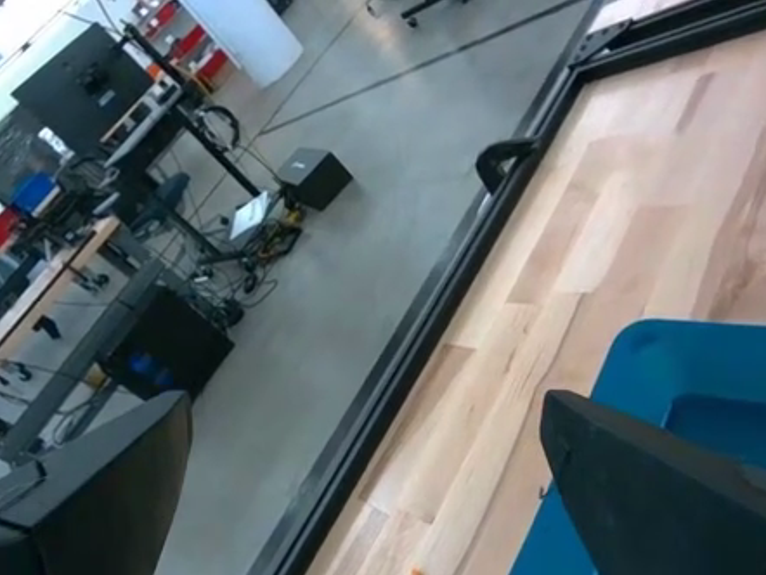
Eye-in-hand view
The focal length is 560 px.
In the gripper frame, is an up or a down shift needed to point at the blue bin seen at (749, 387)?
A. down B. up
A
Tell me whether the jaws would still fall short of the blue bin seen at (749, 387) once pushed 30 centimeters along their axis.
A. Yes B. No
B
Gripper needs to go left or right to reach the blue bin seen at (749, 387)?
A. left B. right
B
